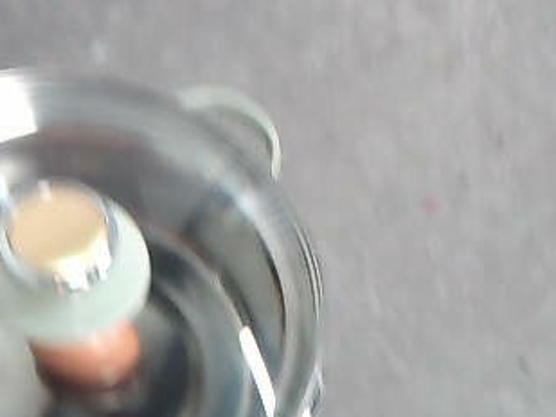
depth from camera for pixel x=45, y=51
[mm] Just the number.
621
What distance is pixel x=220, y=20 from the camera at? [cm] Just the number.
66.3
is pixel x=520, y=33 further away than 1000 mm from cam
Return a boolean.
false
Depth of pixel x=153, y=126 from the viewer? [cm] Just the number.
43.6
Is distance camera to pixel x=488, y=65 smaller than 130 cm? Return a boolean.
true
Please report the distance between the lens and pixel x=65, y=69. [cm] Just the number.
61.5
